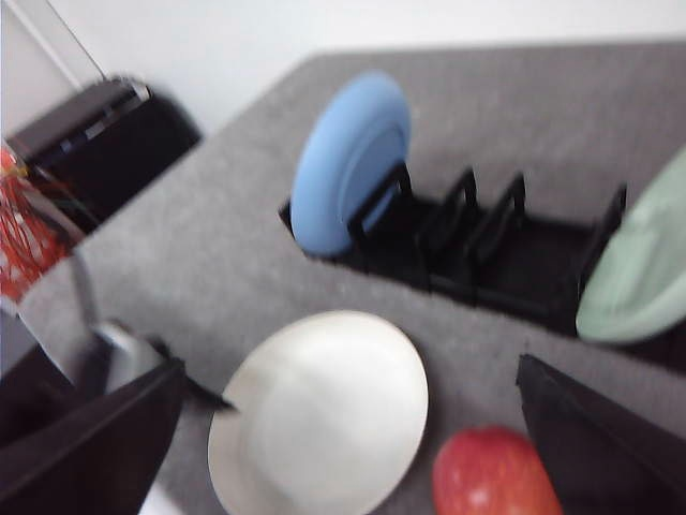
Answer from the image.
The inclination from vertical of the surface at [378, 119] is 7°.
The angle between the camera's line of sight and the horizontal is 41°.
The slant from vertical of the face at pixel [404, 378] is 63°.
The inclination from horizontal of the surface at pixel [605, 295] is 15°.
